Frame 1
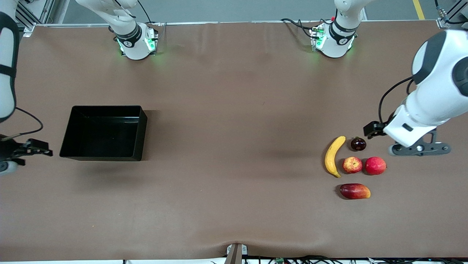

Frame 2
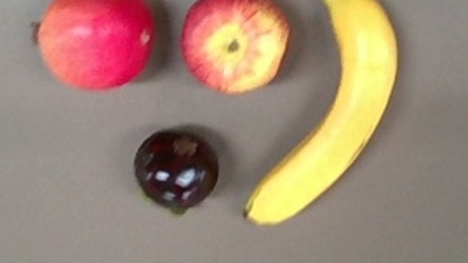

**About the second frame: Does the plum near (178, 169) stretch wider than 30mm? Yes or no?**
Yes

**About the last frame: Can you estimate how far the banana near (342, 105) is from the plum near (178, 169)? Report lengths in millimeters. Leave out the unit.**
122

